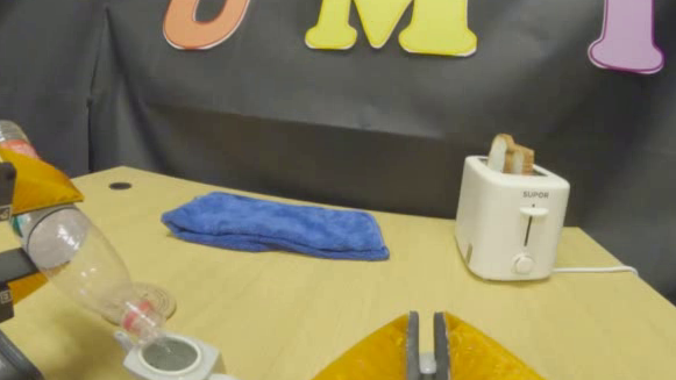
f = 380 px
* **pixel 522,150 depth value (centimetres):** 46.8
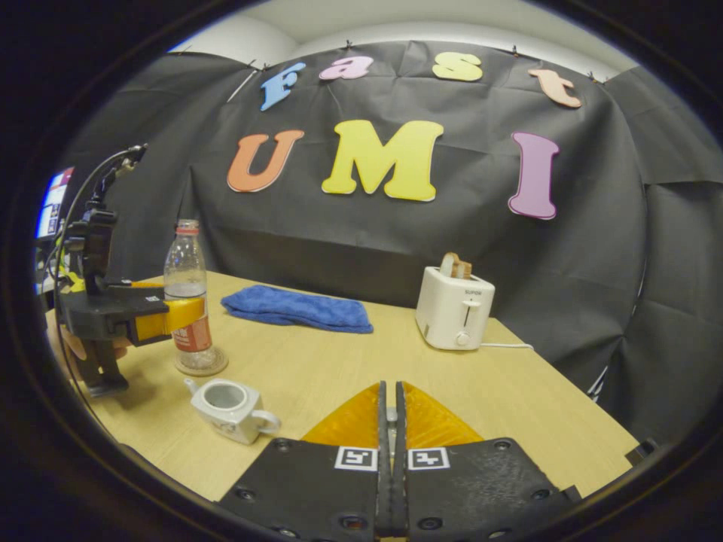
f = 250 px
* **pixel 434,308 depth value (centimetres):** 44.6
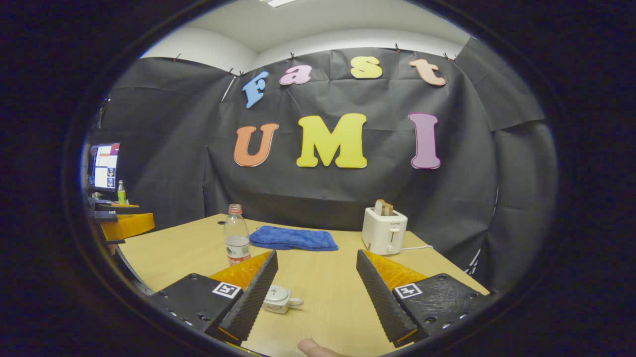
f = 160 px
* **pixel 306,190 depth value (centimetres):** 75.5
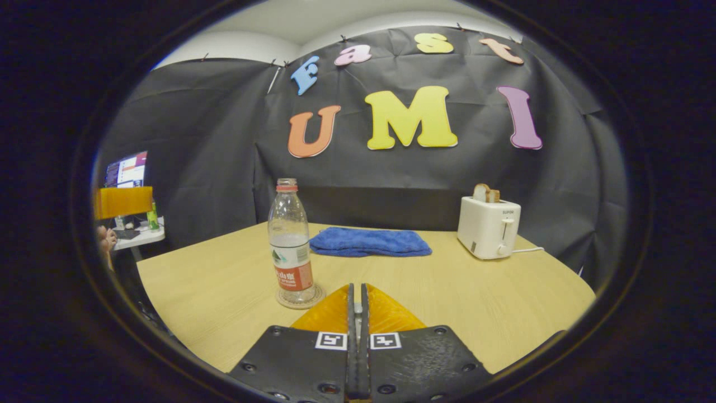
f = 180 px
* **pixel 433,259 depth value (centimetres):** 41.1
